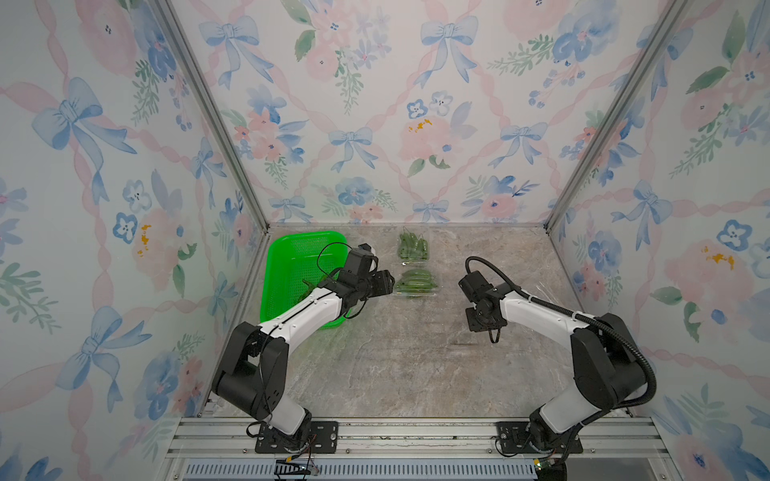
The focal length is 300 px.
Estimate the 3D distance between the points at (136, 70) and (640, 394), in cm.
147.4
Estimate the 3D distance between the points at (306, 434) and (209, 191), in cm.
73.6
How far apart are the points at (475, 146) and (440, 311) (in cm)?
56.3
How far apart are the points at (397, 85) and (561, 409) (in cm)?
89.9
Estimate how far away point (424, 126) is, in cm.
94.9
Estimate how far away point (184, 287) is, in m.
0.78
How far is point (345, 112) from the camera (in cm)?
91.6
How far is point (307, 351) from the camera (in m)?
0.90
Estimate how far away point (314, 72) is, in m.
0.83
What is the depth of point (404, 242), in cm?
112.5
